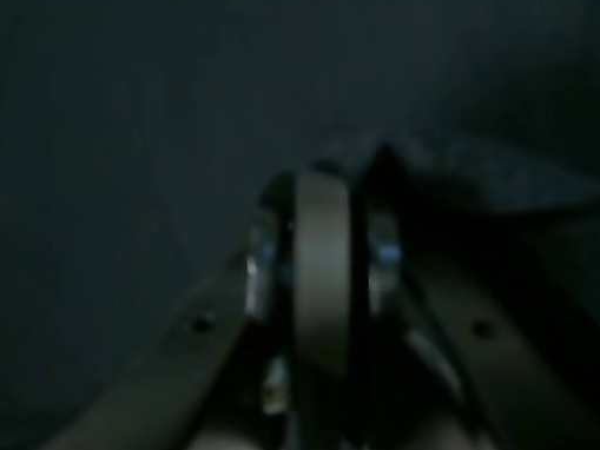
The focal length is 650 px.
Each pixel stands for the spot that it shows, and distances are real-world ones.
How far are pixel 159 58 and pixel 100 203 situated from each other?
3.26 inches

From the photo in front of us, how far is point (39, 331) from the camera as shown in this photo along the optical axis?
1.257 ft

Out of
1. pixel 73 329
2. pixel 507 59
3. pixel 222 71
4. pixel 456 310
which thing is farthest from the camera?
pixel 73 329

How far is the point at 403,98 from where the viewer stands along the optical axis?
0.206 meters

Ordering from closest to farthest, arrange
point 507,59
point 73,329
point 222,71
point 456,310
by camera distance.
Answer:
1. point 456,310
2. point 507,59
3. point 222,71
4. point 73,329

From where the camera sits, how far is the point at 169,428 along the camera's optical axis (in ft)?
0.220

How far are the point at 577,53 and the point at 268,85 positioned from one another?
0.114 m

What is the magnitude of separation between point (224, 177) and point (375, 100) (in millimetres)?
78

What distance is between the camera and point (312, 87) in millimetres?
231

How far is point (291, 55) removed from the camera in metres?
0.236

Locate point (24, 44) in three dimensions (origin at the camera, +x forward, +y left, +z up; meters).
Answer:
(0.352, 0.141, 0.092)

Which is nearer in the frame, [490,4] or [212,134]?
[490,4]

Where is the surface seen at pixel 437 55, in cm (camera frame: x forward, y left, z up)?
(19.6, -4.2, 5.0)

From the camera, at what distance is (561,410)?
6.7 cm

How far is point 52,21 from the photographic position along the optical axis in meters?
0.332

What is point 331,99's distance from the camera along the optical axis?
226mm

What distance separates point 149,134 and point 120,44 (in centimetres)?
4.3

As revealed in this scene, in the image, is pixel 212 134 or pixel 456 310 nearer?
pixel 456 310

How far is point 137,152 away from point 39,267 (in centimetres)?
11.8

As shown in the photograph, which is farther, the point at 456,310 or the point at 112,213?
the point at 112,213

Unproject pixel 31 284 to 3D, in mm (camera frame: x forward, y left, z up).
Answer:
(381, 154, -35)

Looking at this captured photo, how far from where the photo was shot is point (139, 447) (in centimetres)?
6.4

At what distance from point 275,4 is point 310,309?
170 millimetres
